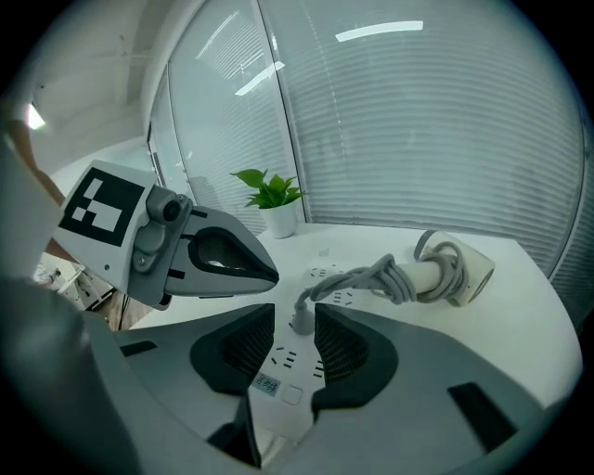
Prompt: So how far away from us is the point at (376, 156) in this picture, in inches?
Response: approximately 13.0 in

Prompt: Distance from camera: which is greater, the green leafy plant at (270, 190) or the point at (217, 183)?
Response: the point at (217, 183)

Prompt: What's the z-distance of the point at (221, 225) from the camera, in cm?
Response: approximately 13.4 cm

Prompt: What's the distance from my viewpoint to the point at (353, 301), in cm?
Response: approximately 16.0 cm

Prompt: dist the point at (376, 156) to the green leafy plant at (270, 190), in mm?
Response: approximately 310 mm

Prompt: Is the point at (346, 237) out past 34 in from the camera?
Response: no

